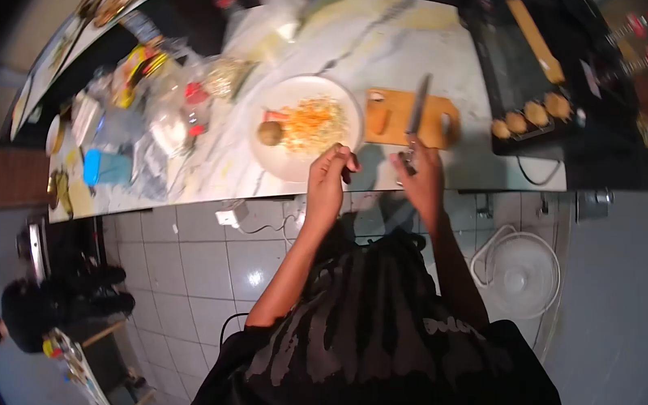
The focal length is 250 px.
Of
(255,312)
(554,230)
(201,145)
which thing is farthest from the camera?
(554,230)

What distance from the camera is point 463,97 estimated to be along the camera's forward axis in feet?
1.760

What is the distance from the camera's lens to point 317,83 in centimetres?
56.0

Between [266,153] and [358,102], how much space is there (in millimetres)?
241

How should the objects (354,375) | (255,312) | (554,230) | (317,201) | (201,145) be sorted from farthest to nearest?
(554,230)
(201,145)
(255,312)
(317,201)
(354,375)

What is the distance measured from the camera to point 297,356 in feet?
0.674

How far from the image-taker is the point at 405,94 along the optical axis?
1.763 feet

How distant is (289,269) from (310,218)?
0.087m

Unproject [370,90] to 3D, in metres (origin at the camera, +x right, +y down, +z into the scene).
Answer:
(0.105, -0.268, 0.544)

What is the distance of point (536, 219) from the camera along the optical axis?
127.9cm

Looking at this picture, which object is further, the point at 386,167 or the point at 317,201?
the point at 386,167

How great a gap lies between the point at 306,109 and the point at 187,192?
1.223ft

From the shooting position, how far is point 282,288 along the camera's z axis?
1.195 feet

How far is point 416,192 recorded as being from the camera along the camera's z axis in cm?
42.9

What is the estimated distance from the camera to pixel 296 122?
536 millimetres

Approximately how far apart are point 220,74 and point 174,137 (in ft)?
0.618

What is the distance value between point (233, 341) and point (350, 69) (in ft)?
2.071

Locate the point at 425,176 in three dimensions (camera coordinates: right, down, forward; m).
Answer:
(0.184, -0.051, 0.431)

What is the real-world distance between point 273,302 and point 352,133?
383 mm

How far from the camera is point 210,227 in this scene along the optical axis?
4.985ft

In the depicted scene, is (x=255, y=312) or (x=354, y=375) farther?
(x=255, y=312)

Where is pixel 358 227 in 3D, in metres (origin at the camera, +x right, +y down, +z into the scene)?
(0.199, 0.142, 1.414)
